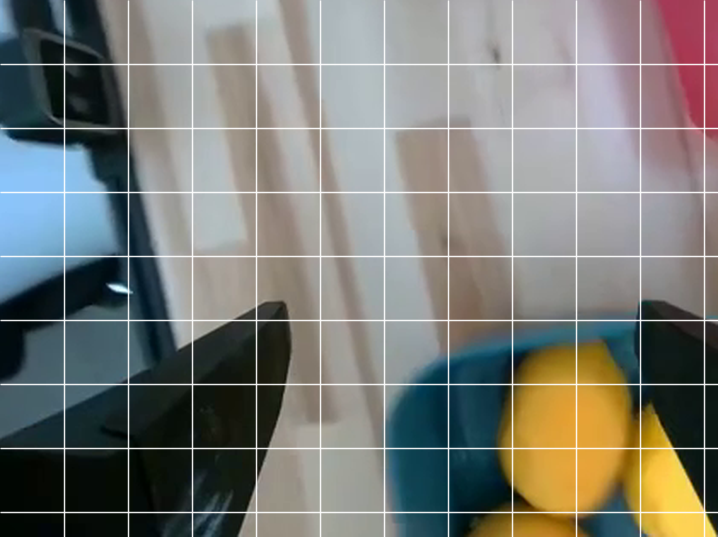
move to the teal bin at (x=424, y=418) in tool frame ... left: 0.3 inches, down: 3.9 inches, forward: 3.8 inches
